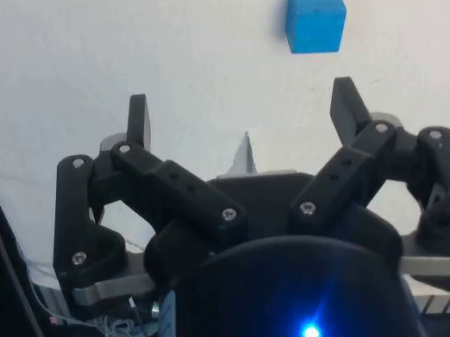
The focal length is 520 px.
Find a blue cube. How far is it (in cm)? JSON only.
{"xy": [315, 20], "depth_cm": 52.7}
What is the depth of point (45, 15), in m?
0.580
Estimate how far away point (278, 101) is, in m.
0.663
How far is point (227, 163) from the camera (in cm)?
74.2
